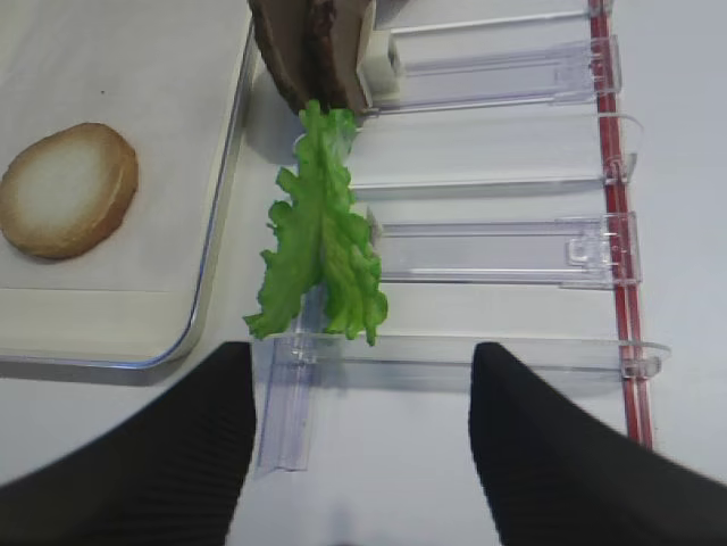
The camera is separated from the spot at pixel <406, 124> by 35 centimeters.
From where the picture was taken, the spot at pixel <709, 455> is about 25 centimeters away.
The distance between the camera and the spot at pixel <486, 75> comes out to 35 centimeters.
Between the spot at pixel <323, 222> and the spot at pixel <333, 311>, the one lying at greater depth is the spot at pixel <333, 311>.
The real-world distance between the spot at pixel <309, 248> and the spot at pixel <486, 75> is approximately 19 centimeters.
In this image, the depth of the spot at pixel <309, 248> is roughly 24 centimeters.
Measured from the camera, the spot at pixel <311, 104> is 23 centimeters away.
